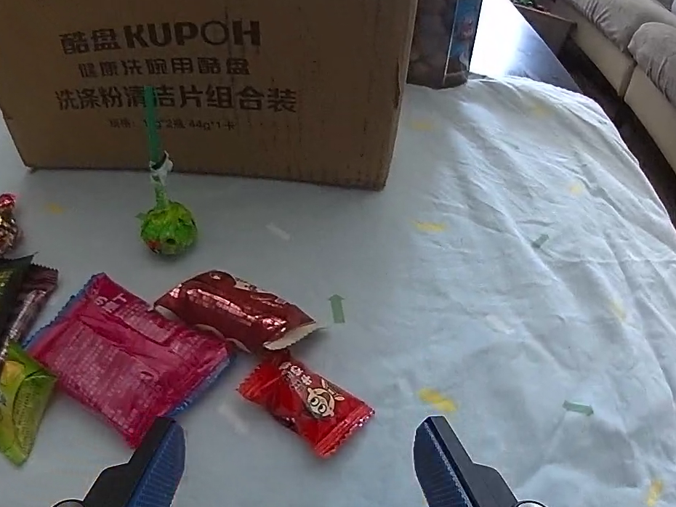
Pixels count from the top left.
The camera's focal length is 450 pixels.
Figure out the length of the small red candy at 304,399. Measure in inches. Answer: I make the small red candy at 304,399 about 1.6 in.
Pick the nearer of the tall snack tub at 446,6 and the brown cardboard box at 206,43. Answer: The brown cardboard box, I think.
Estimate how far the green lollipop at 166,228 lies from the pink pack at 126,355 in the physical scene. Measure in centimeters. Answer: About 6.3 cm apart.
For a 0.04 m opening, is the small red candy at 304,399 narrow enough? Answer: yep
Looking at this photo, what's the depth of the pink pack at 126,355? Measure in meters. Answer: 0.157 m from the camera.
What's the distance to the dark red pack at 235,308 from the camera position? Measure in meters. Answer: The dark red pack at 235,308 sits about 0.164 m away.
